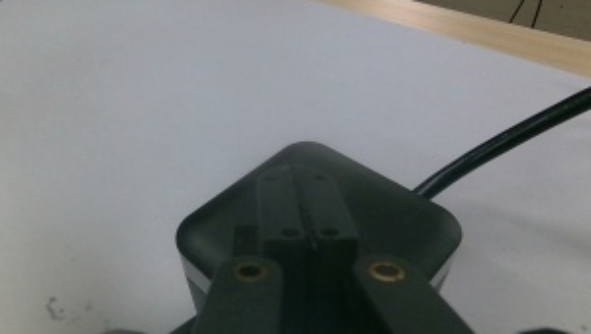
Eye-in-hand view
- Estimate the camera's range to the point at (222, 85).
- 27.7 centimetres
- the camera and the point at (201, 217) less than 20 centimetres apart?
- yes
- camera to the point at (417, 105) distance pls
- 25.8 centimetres
